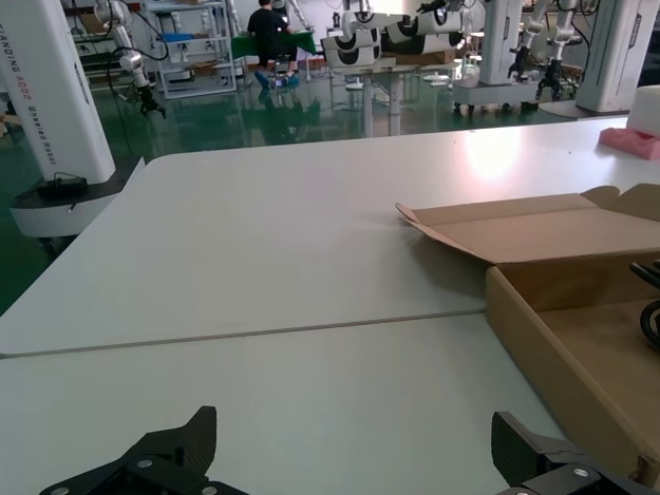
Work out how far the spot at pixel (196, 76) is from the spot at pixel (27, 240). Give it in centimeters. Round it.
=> 350 centimetres
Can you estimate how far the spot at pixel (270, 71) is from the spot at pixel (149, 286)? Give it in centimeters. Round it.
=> 480 centimetres
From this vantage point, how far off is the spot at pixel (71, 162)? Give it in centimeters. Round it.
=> 185 centimetres
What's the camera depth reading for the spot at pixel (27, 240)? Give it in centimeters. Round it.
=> 223 centimetres
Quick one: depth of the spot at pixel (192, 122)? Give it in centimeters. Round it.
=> 400 centimetres
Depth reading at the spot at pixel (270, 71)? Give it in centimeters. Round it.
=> 474 centimetres
